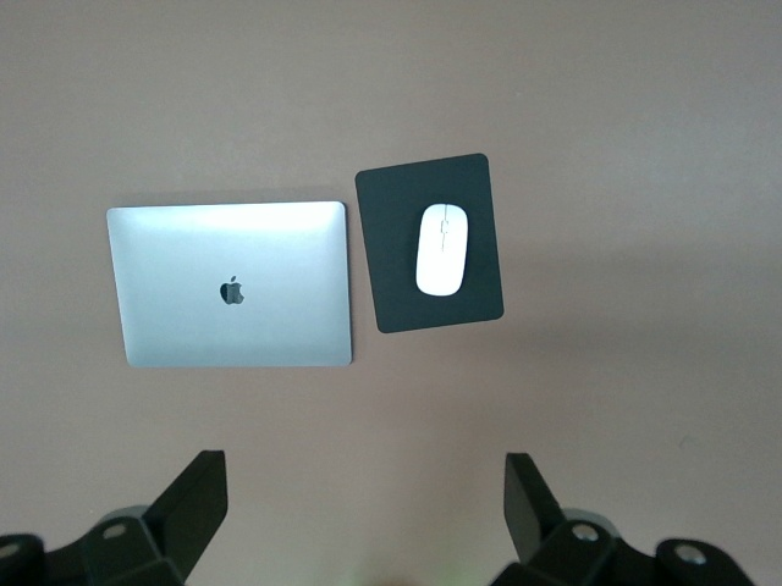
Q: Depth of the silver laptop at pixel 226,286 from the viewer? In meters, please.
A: 0.607 meters.
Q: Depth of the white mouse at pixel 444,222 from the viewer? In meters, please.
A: 0.565 meters.
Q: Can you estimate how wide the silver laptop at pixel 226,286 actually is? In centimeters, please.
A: 20.9 centimeters.
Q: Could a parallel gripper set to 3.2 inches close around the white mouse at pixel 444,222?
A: Yes.
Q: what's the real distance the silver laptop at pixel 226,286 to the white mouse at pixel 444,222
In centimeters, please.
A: 28.8 centimeters.
